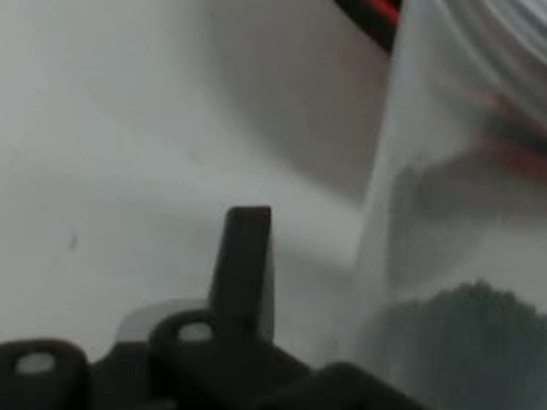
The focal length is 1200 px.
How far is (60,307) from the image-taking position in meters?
0.277

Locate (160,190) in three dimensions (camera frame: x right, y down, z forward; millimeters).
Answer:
(-27, -4, 293)

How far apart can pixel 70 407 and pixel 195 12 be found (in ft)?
0.673

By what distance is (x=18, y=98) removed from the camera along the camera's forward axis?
0.305 meters

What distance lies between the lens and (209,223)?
0.289 m

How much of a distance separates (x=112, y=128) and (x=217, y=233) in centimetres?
4.0

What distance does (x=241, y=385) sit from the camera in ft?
0.432

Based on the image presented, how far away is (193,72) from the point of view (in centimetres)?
31.0

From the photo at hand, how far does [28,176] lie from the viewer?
0.293 metres

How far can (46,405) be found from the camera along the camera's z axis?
0.412 ft

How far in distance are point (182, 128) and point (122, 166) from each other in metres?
0.018

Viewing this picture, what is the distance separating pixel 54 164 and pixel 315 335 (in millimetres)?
76

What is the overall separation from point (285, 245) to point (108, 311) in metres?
0.043

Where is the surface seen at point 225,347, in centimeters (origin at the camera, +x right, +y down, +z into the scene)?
(-0.5, 1.6, 13.9)

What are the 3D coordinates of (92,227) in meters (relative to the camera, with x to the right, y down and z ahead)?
(-0.042, 0.005, 0.287)

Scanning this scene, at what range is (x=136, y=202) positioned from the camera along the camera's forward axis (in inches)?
11.46

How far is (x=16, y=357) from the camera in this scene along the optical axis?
13.5 centimetres

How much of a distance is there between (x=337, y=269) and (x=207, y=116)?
0.053 metres
